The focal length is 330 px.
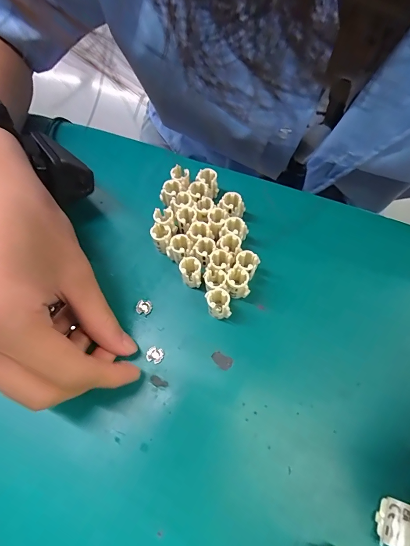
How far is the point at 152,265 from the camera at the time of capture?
251 millimetres

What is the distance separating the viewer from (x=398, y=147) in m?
0.268

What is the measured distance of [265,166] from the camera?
365mm

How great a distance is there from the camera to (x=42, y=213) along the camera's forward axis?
0.577 feet

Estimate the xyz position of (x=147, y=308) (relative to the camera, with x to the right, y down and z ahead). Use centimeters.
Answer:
(-4.1, 2.5, 23.3)

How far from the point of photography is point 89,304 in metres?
0.190

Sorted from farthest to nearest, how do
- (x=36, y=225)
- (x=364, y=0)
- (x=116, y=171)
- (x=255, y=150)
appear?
(x=255, y=150)
(x=116, y=171)
(x=364, y=0)
(x=36, y=225)

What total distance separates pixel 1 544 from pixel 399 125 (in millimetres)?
371

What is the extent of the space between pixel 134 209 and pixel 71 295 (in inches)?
4.59

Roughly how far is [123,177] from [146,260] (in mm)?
89

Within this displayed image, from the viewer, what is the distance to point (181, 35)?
259 millimetres

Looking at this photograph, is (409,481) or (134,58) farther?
(134,58)

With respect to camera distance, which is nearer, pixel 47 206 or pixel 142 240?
pixel 47 206

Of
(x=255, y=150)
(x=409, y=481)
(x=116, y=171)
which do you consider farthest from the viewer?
(x=255, y=150)

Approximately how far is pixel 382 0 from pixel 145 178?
0.208 m

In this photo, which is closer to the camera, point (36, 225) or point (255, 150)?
point (36, 225)

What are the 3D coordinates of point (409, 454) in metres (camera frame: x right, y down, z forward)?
(0.121, 0.109, 0.199)

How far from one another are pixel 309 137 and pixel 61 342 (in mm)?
281

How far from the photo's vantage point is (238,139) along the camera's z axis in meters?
0.331

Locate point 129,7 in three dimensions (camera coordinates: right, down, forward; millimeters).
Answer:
(-58, -202, 260)

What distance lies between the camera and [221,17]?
252 millimetres

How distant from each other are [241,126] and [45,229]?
21.4 cm

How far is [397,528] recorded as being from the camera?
16.5 centimetres
